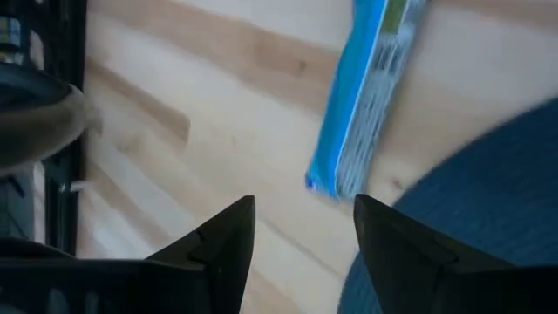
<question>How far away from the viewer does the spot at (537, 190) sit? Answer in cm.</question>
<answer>12.5 cm</answer>
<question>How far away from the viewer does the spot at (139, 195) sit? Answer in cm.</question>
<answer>31.3 cm</answer>
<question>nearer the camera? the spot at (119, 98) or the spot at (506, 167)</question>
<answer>The spot at (506, 167)</answer>
